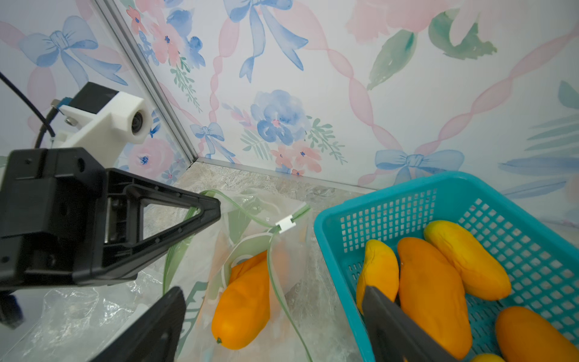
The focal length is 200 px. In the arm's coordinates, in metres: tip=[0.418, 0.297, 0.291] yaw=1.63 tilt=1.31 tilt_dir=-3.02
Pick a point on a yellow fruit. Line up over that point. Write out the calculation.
Yellow fruit: pixel (483, 274)
Spot straight below the gripper: below the picture
Error right in the picture ≈ 0.238 m
Error up in the picture ≈ 0.091 m
Picture right, in the arm's axes = (cos(yaw), sin(yaw)) = (cos(1.63), sin(1.63)) = (-0.059, 0.998)
Picture up, in the arm's axes = (-sin(yaw), cos(yaw)) = (-0.998, -0.059)
Move = error right × picture right + error up × picture up = 0.238 × (-0.059, 0.998) + 0.091 × (-0.998, -0.059) = (-0.105, 0.232) m
New position = tip + move = (0.418, 0.297) + (-0.105, 0.232) = (0.313, 0.529) m
Length of the move = √((-0.105)² + 0.232²) = 0.255 m
Already lined up (within 0.02 m)? 0.255 ≥ 0.02, so no
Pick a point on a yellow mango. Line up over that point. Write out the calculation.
Yellow mango: pixel (431, 292)
Spot straight below the gripper: below the picture
Error right in the picture ≈ 0.162 m
Error up in the picture ≈ 0.074 m
Picture right, in the arm's axes = (cos(yaw), sin(yaw)) = (cos(1.63), sin(1.63)) = (-0.059, 0.998)
Picture up, in the arm's axes = (-sin(yaw), cos(yaw)) = (-0.998, -0.059)
Move = error right × picture right + error up × picture up = 0.162 × (-0.059, 0.998) + 0.074 × (-0.998, -0.059) = (-0.083, 0.157) m
New position = tip + move = (0.418, 0.297) + (-0.083, 0.157) = (0.335, 0.454) m
Length of the move = √((-0.083)² + 0.157²) = 0.178 m
Already lined up (within 0.02 m)? 0.178 ≥ 0.02, so no
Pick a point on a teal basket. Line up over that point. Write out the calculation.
Teal basket: pixel (390, 214)
Spot straight below the gripper: below the picture
Error right in the picture ≈ 0.155 m
Error up in the picture ≈ 0.190 m
Picture right, in the arm's axes = (cos(yaw), sin(yaw)) = (cos(1.63), sin(1.63)) = (-0.059, 0.998)
Picture up, in the arm's axes = (-sin(yaw), cos(yaw)) = (-0.998, -0.059)
Move = error right × picture right + error up × picture up = 0.155 × (-0.059, 0.998) + 0.190 × (-0.998, -0.059) = (-0.199, 0.143) m
New position = tip + move = (0.418, 0.297) + (-0.199, 0.143) = (0.219, 0.440) m
Length of the move = √((-0.199)² + 0.143²) = 0.245 m
Already lined up (within 0.02 m)? 0.245 ≥ 0.02, so no
